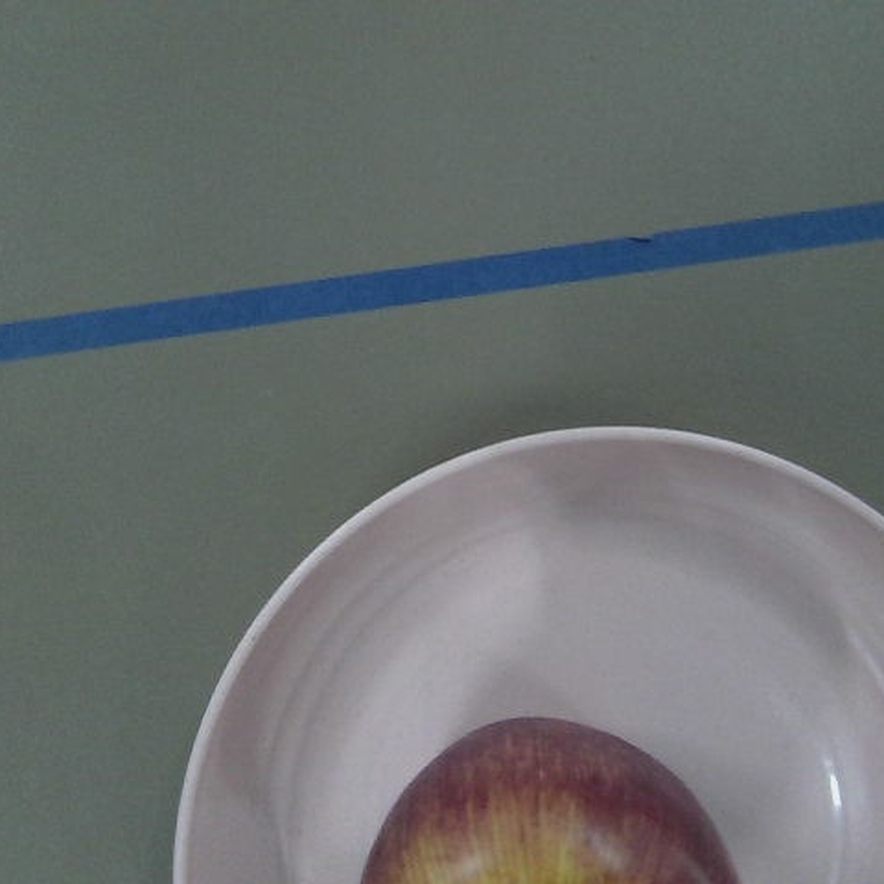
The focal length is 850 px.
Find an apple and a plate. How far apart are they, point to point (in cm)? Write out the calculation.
Apple: pixel (535, 800), depth ≈ 16.2 cm
Plate: pixel (673, 590), depth ≈ 21.4 cm
Offset across the image ≈ 4.9 cm
Depth offset = 21.4 - 16.2 = 5.2 cm
Total distance = √(offset across the image² + depth offset²) = √(4.9² + 5.2²) = 7.1 cm
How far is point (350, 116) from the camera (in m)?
0.226
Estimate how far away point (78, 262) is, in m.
0.223
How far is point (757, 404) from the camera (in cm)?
22.2
